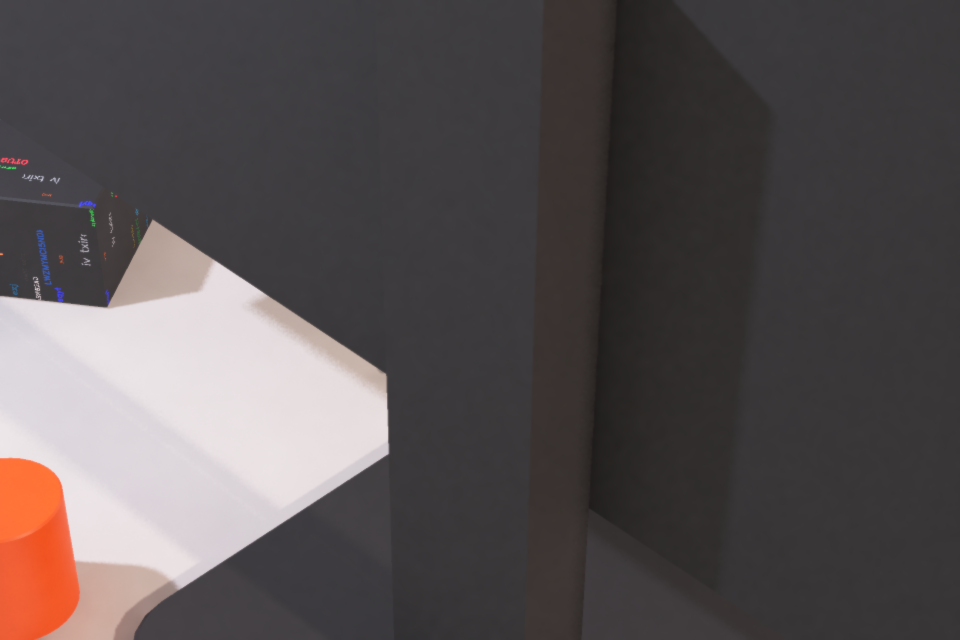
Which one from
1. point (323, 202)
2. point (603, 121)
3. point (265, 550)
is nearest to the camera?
point (603, 121)

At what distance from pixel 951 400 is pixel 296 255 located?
238 mm

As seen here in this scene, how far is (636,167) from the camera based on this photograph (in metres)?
0.478

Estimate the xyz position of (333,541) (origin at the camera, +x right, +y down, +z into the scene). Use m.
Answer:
(-0.050, 0.076, 0.680)

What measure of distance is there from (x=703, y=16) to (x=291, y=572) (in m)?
0.297

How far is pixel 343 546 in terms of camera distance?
2.224 feet

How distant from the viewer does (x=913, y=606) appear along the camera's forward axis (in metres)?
0.476

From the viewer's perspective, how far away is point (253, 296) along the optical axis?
80.4 cm

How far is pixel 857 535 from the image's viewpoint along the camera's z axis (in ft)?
1.573

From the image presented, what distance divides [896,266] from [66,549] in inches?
12.87

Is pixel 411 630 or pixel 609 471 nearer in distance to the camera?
pixel 609 471

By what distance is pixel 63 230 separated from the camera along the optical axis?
0.776 meters

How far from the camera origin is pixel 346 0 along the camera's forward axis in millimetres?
532

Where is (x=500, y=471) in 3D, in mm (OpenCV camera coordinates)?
(5, 41, 531)

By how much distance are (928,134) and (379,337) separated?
0.748 ft

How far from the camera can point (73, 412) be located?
747mm

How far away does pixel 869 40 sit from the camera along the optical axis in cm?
40.8

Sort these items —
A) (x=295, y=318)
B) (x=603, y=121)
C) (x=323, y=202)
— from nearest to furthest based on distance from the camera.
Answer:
(x=603, y=121)
(x=323, y=202)
(x=295, y=318)

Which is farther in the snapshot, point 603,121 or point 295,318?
point 295,318

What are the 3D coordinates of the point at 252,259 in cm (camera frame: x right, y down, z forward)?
(-7.2, -1.9, 62.9)

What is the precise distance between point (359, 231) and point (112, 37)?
11.6cm

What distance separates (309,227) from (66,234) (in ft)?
0.696

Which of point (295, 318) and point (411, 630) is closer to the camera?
point (411, 630)
